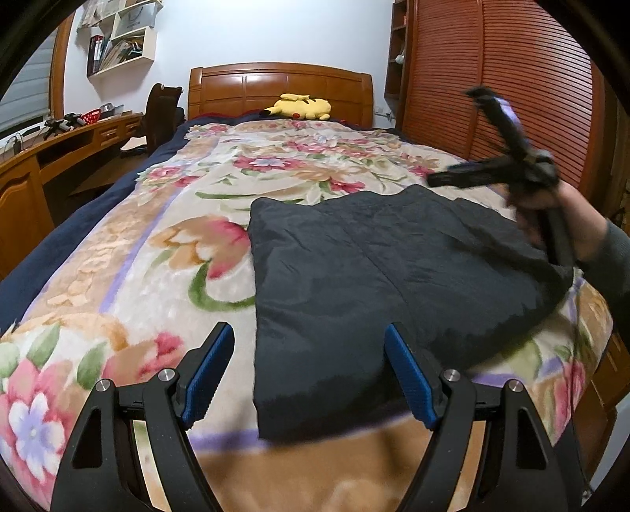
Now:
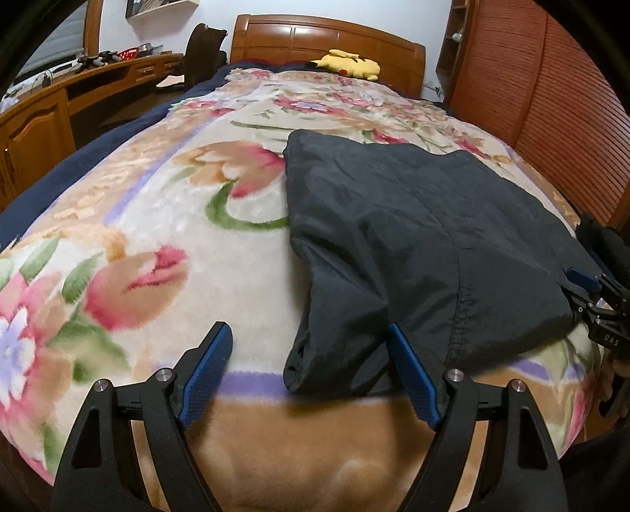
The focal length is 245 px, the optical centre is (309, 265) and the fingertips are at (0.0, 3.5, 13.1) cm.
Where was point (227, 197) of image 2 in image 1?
[205, 279]
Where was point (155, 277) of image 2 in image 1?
[159, 362]
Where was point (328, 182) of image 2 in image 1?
[288, 261]
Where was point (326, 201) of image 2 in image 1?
[287, 280]
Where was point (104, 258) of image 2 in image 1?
[109, 347]
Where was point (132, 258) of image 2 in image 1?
[135, 346]
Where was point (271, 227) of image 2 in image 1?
[248, 304]
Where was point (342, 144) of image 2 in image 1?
[299, 212]
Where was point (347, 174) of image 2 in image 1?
[305, 247]
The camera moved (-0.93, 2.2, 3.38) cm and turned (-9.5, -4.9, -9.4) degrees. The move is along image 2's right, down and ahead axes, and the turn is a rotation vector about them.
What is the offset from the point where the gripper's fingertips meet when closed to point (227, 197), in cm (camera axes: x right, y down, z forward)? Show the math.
Same point in image 1: (205, 279)
Lens distortion: too large to triangulate
Depth by eye ≈ 21.8 cm
Right of the camera ≈ -7.8 cm
Down from the camera ≈ -6.5 cm
Offset = (right, down, depth) - fingertips = (-7.8, -6.5, 21.8) - (0.0, 3.5, 13.1) = (-7.8, -10.0, 8.7) cm
Between the fingers? no
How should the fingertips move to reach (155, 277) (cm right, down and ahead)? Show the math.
Same point in image 1: (159, 362)
Lens distortion: too large to triangulate
Depth by eye ≈ 13.8 cm
Right of the camera ≈ -10.2 cm
Down from the camera ≈ 0.8 cm
Offset = (right, down, depth) - fingertips = (-10.2, 0.8, 13.8) - (0.0, 3.5, 13.1) = (-10.2, -2.7, 0.7) cm
Between the fingers? no
